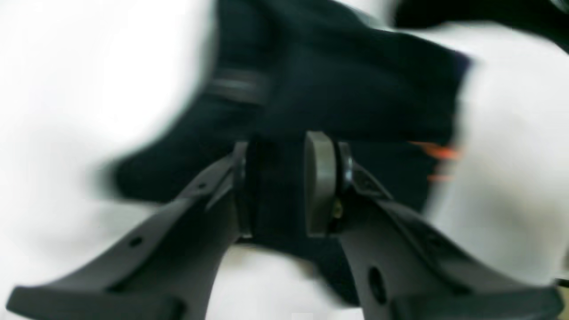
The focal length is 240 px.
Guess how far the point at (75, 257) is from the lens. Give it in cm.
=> 18.3
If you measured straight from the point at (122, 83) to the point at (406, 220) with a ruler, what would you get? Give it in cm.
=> 22.3
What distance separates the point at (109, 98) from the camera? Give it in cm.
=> 19.2
